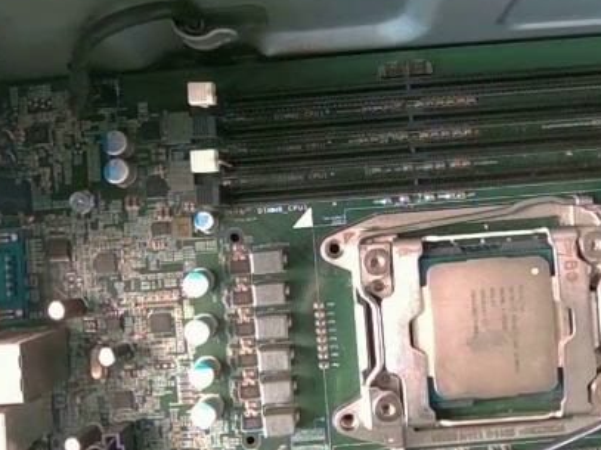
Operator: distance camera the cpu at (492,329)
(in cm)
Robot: 17.6 cm.
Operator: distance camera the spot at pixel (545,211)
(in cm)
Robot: 18.1 cm.
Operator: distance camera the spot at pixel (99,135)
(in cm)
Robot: 19.3 cm.
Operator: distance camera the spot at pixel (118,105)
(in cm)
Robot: 19.3 cm.
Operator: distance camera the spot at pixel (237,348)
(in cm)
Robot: 19.0 cm.
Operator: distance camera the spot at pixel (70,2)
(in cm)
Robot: 14.8 cm.
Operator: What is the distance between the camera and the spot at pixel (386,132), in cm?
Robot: 18.5 cm.
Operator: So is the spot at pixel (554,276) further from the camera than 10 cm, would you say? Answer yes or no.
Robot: Yes.
